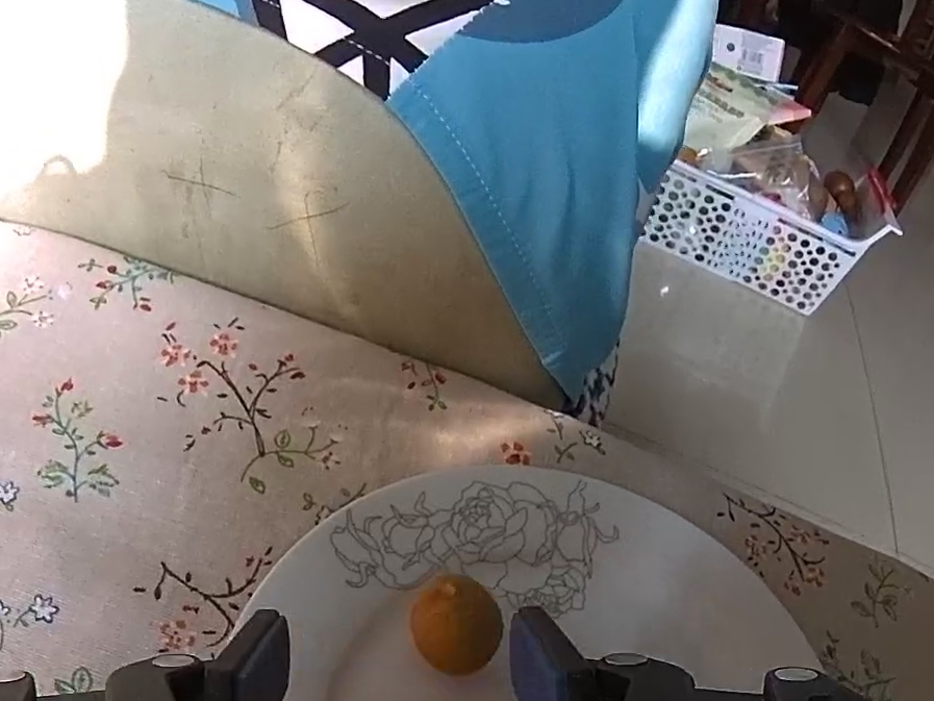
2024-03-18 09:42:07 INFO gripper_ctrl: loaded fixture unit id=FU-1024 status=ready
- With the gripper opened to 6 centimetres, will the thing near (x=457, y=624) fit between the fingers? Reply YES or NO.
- YES.
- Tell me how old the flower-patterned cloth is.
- Can't tell from the photo
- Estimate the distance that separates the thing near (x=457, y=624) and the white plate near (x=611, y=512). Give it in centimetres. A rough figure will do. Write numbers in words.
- Eight centimetres.
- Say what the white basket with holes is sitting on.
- The pale tiled floor
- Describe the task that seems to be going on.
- The gripper seems to be picking up or placing a small orange fruit on a plate.
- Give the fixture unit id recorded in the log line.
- FU-1024
